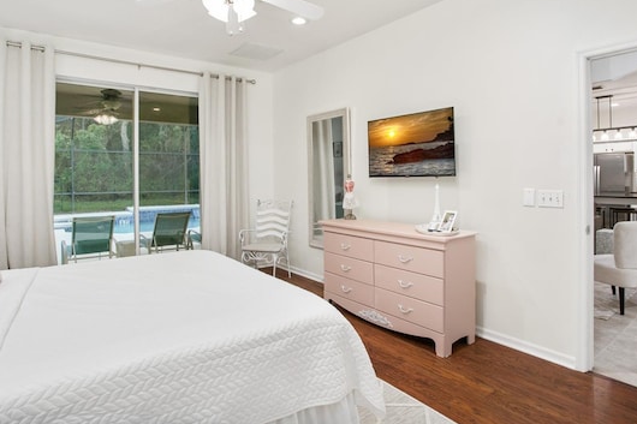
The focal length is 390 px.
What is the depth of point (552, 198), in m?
2.62
